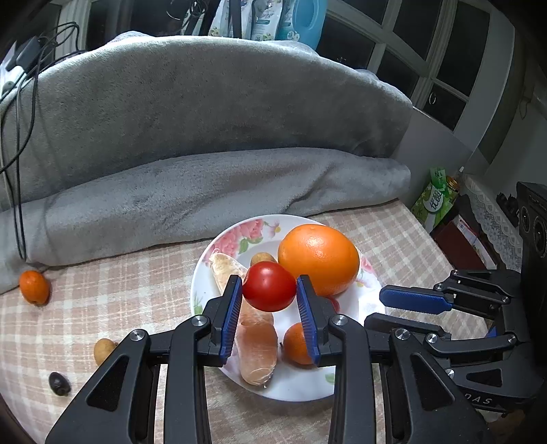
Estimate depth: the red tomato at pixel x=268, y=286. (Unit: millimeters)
114 mm.

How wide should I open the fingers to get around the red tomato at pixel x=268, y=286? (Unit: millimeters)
31 mm.

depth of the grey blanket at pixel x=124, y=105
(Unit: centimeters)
13.1 cm.

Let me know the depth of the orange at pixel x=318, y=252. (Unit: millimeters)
165 mm.

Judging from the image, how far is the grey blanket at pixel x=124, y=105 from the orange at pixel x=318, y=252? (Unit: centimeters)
21.4 cm.

